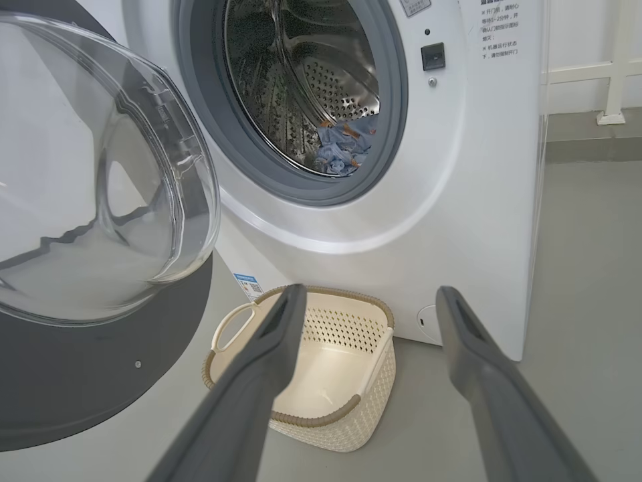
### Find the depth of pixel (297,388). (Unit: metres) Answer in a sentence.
Pixel (297,388) has a depth from the camera of 0.581 m.

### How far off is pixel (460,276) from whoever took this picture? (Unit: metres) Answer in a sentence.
From the viewpoint of this photo, pixel (460,276) is 0.411 m away.

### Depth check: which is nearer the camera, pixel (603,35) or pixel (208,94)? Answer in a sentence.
Comparing pixel (603,35) and pixel (208,94), the smaller distance from the camera belongs to pixel (208,94).

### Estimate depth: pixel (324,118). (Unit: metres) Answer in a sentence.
Pixel (324,118) has a depth from the camera of 0.663 m.

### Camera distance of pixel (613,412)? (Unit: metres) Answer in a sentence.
From where the picture was taken, pixel (613,412) is about 0.364 m away.

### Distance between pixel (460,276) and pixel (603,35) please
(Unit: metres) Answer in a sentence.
The straight-line distance between pixel (460,276) and pixel (603,35) is 0.834 m.

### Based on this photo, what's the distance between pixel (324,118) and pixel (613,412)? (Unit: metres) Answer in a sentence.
The real-world distance between pixel (324,118) and pixel (613,412) is approximately 0.663 m.

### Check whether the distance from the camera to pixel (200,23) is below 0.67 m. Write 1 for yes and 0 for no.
1

